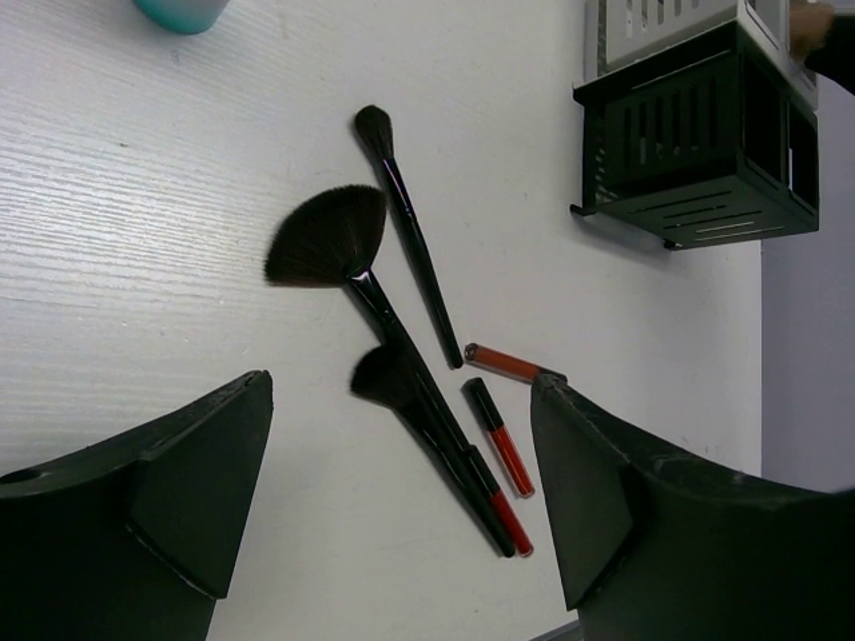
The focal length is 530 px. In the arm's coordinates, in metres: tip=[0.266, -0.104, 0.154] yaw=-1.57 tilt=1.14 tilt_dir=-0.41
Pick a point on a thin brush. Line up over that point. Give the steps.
Thin brush: pixel (372, 123)
Going straight down, the gripper lands at: (219, 379)
Error right in the picture ~ 0.077 m
Error up in the picture ~ 0.148 m
Picture right, in the arm's axes = (cos(yaw), sin(yaw)) = (cos(-1.57), sin(-1.57)) = (0.001, -1.000)
Picture up, in the arm's axes = (-sin(yaw), cos(yaw)) = (1.000, 0.001)
Move = error right * picture right + error up * picture up = 0.077 * (0.001, -1.000) + 0.148 * (1.000, 0.001) = (0.148, -0.077) m
Target = tip + move = (0.266, -0.104) + (0.148, -0.077) = (0.414, -0.181) m
Distance to move = sqrt(0.148**2 + (-0.077)**2) = 0.167 m
Lined up before the move (within 0.02 m)? 0.167 >= 0.02, so no
